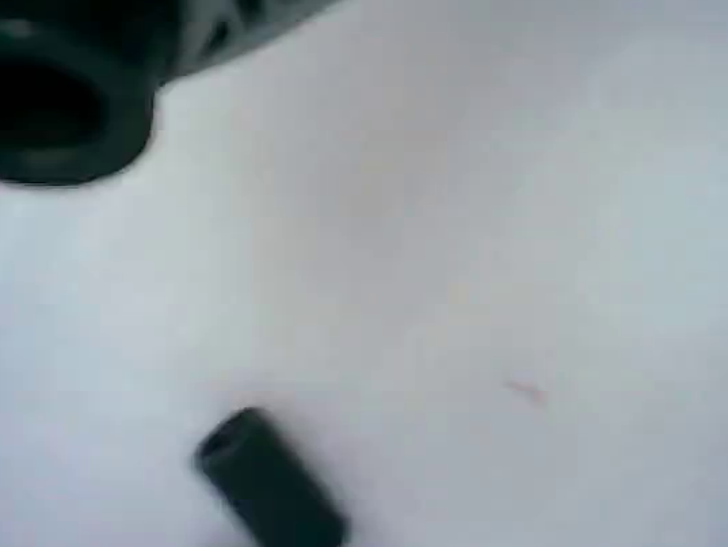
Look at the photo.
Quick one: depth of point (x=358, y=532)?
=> Its depth is about 24.3 centimeters.
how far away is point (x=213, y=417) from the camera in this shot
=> Roughly 25.6 centimeters from the viewpoint.
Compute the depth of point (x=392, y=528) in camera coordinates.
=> Around 24.6 centimeters.
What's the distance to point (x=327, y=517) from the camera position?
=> The depth is 23.6 centimeters.
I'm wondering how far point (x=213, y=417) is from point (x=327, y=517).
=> About 6.2 centimeters apart.
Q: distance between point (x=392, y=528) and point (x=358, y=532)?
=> Straight line: 1.4 centimeters.
